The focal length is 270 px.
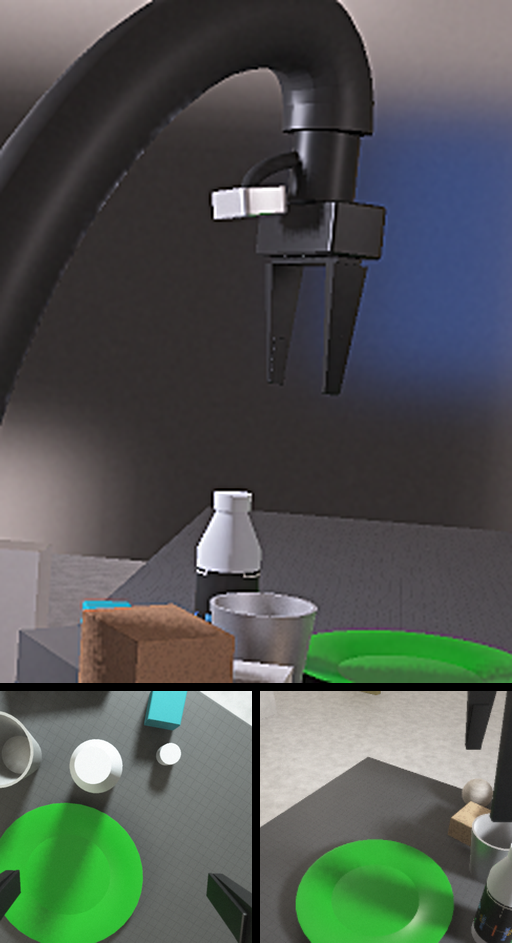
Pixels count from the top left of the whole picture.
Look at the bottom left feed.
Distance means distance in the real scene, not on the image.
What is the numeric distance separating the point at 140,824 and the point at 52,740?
6.48 inches

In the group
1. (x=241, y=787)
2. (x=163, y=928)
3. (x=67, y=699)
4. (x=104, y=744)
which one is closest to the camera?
(x=104, y=744)

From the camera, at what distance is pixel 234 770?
0.379 m

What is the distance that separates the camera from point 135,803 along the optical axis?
0.378 metres

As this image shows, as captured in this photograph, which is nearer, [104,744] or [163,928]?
[104,744]

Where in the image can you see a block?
[165,709]

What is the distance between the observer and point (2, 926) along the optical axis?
39.7 centimetres

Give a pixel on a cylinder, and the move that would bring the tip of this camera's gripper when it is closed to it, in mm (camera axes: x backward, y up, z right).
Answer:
(168,754), offset (-194, 113, 60)

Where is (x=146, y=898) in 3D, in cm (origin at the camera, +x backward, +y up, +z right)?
(-40.2, -11.9, 3.0)

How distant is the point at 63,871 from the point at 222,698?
103.3cm

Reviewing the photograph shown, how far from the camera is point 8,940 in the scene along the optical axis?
15.80 inches

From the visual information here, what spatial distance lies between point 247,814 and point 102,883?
0.227 metres

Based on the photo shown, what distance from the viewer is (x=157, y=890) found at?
0.401m

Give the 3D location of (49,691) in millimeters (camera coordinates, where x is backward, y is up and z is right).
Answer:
(-349, 163, -99)

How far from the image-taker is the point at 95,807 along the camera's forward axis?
1.235ft

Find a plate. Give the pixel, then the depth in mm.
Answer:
[70, 873], 386 mm

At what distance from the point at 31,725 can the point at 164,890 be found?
296 millimetres

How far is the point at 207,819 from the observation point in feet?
1.272

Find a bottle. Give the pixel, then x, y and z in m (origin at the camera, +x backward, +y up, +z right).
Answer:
(95, 766), at (-0.221, 0.041, -0.025)

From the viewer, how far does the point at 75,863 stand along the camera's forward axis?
384mm

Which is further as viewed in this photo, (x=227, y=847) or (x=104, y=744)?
(x=227, y=847)
